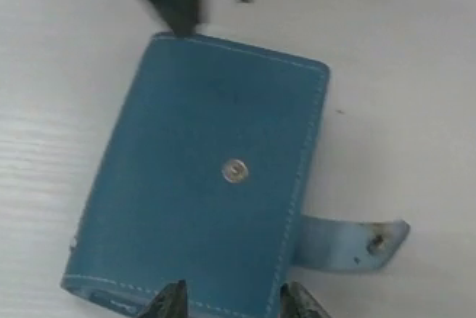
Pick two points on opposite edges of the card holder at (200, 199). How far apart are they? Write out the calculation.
Real size ≈ 11.4 cm
Edges: (108, 145), (394, 255)
Size in pixels = sqrt((394 - 108)^2 + (255 - 145)^2) = 306 px
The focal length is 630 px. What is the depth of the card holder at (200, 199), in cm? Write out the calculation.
Depth = focal length * real size / size in pixels = 630 * 11.4 / 306 = 23.5 cm
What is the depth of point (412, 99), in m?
0.27
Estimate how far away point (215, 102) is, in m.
0.24
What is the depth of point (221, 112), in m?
0.23
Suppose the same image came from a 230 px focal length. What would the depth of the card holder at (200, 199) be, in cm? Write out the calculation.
Depth = focal length * real size / size in pixels = 230 * 11.4 / 306 = 8.6 cm
